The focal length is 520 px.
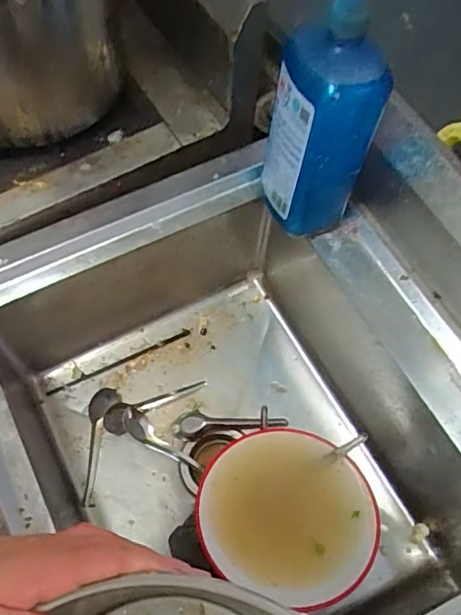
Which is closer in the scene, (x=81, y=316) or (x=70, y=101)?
(x=70, y=101)

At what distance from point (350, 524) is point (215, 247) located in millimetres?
419

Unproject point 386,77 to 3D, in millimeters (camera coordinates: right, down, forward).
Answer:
(138, -203, 513)

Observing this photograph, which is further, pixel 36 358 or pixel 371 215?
pixel 36 358

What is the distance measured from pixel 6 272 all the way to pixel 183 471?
35.2 centimetres

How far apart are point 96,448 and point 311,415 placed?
31.9cm

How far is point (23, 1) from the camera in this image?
0.540 meters

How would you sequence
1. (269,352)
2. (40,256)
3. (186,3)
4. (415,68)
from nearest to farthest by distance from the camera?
(40,256)
(186,3)
(269,352)
(415,68)

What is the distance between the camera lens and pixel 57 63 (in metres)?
0.610

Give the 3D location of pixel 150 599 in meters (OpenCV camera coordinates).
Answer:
(-0.074, 0.271, 0.455)

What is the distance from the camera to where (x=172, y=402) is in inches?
29.99

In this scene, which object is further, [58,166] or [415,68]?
[415,68]

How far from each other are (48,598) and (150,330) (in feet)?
1.930

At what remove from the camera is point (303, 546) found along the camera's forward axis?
0.572 m

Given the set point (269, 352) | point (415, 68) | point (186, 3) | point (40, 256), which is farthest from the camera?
point (415, 68)

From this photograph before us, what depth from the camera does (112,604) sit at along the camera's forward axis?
1.482 feet

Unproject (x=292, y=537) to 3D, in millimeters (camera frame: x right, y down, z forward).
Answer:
(71, 261, 575)

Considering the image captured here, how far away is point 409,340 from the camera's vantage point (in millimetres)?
620

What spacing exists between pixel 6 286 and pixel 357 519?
0.487 meters

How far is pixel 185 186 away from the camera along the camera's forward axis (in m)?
0.700

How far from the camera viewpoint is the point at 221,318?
32.95 inches

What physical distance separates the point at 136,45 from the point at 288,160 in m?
0.368

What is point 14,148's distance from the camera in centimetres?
67.7
